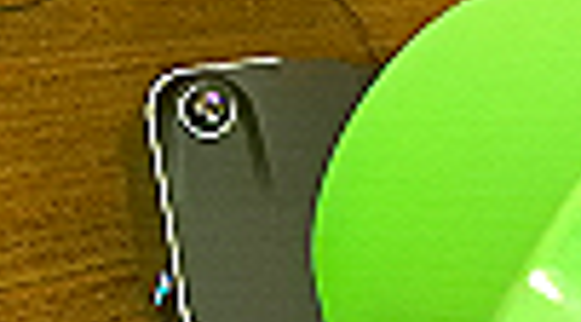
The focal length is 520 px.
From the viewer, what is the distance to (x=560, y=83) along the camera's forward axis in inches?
4.27

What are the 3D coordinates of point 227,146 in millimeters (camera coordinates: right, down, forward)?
(-70, -16, 567)

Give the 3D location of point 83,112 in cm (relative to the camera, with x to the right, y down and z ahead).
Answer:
(-32.0, -7.6, 78.9)

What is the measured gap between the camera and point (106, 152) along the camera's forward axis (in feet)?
2.590

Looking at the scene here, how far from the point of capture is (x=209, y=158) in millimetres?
556

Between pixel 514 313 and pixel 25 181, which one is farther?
pixel 25 181

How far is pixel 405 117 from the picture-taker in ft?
0.450

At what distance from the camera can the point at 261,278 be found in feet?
1.736

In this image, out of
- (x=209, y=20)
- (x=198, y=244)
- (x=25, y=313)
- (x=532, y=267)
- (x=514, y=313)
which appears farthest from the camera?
(x=209, y=20)

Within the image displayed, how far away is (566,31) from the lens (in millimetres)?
116

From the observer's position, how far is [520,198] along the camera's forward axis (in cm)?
10.4

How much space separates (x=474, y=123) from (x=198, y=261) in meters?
0.428

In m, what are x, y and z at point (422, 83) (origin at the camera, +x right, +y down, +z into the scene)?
(0.034, -0.020, 0.139)

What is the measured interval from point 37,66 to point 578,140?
701 mm

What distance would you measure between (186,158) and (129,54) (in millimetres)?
368

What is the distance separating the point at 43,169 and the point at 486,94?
0.768 meters

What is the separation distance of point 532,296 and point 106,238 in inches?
26.79

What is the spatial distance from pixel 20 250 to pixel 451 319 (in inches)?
29.20

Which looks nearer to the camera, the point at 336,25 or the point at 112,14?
the point at 112,14

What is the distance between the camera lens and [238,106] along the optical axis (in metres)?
0.590

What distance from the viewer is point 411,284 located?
0.391ft

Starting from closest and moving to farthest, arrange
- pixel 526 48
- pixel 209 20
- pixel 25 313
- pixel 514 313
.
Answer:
1. pixel 526 48
2. pixel 514 313
3. pixel 25 313
4. pixel 209 20

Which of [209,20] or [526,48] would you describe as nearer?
[526,48]
